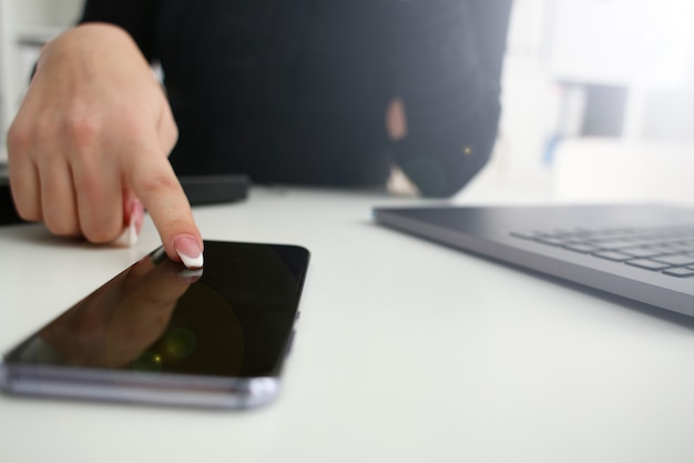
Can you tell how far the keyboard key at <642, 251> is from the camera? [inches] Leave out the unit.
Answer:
10.3
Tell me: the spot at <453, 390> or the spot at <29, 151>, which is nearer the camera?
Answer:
spot at <453, 390>
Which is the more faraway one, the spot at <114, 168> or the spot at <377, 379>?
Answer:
spot at <114, 168>
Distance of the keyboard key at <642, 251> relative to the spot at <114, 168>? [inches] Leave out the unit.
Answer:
8.1
